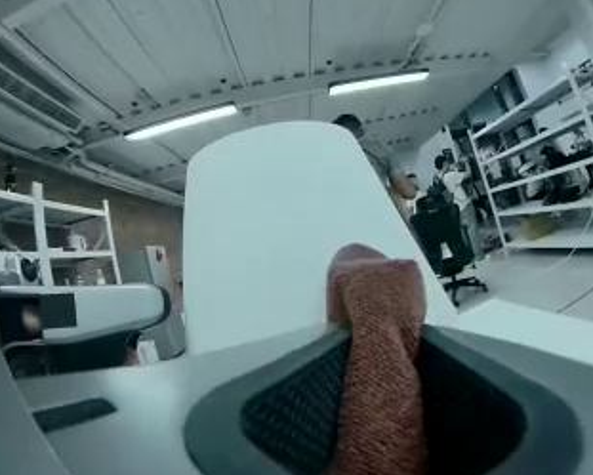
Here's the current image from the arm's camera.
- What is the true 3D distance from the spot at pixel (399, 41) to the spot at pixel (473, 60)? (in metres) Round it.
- A straight line from the spot at pixel (399, 41) to the spot at pixel (473, 60) would be 1.4 m long.
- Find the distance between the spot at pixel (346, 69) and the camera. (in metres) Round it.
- The range from the camera to the spot at pixel (346, 69) is 3.1 m.
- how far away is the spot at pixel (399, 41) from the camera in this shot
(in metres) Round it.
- From the lens, the spot at pixel (399, 41) is about 2.6 m away.
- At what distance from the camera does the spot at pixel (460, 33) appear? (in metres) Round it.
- The camera sees the spot at pixel (460, 33) at a depth of 2.4 m.
